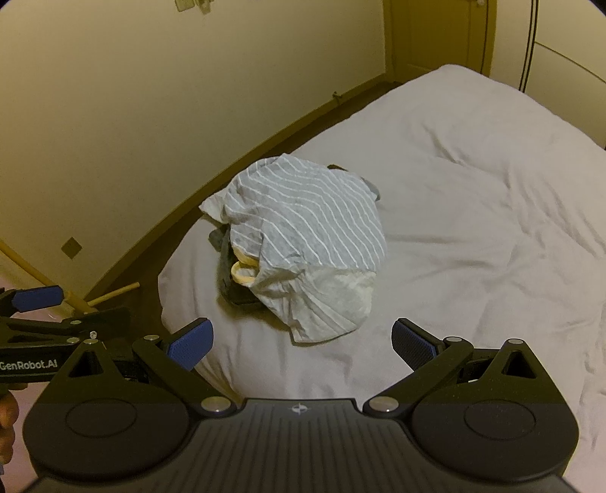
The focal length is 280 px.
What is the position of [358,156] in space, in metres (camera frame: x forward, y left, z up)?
(0.589, -0.115, 0.233)

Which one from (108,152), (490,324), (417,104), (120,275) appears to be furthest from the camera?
(120,275)

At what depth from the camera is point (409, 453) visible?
40 mm

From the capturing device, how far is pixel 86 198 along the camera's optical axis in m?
0.932

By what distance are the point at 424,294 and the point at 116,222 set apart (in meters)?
1.311

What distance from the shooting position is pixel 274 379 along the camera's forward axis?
1.303 ft

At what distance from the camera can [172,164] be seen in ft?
3.822

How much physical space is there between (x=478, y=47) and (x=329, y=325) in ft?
6.114

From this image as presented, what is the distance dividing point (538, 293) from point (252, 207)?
19.82 inches

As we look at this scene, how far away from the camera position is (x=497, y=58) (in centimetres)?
107.3

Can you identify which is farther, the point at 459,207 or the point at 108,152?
the point at 108,152

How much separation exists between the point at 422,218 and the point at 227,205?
1.157 feet

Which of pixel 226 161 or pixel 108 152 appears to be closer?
pixel 108 152

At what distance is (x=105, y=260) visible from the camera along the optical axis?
3.837ft

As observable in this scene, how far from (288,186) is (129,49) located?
3.141ft

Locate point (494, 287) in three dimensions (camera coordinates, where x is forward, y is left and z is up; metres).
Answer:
(0.383, -0.304, -0.042)

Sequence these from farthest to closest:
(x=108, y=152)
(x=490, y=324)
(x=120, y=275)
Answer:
(x=120, y=275) → (x=108, y=152) → (x=490, y=324)

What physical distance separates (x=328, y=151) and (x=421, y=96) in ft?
1.274

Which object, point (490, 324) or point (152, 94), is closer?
point (490, 324)

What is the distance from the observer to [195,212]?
138.1 centimetres

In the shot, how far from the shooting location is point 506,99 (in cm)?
65.8

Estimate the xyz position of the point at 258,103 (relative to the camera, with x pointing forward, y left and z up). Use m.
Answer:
(1.271, 0.242, 0.807)

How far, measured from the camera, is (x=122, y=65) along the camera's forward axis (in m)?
0.707
